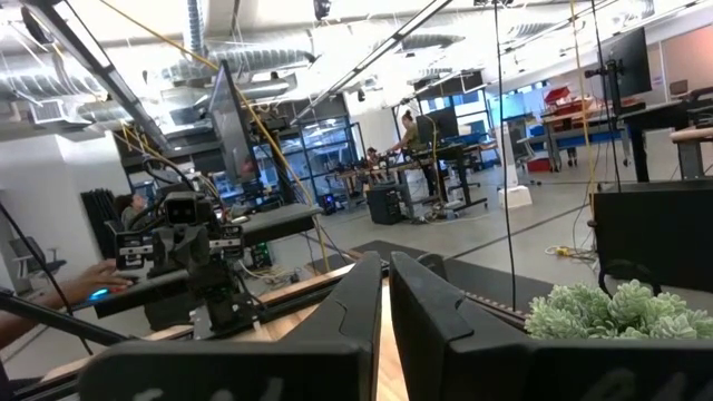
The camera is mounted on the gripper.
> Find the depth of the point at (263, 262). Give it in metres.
4.654m
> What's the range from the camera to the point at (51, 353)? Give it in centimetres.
323.1cm
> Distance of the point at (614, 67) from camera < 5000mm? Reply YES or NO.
YES
